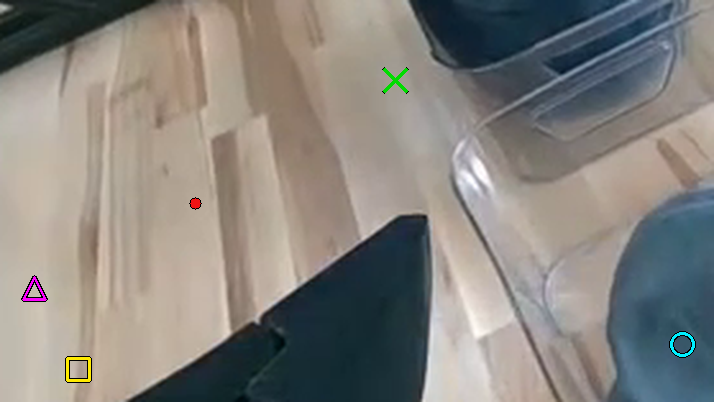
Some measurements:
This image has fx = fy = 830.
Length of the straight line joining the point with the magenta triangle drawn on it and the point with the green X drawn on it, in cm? Roughly 27.8 centimetres
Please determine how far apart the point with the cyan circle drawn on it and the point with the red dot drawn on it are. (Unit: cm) Roughly 42.9 centimetres
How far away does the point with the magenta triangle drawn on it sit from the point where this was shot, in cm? Roughly 61.1 centimetres
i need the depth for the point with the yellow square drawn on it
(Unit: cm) Roughly 54.6 centimetres
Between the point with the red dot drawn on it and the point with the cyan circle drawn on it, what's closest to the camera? The point with the cyan circle drawn on it
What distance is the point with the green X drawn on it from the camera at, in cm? Roughly 58.8 centimetres
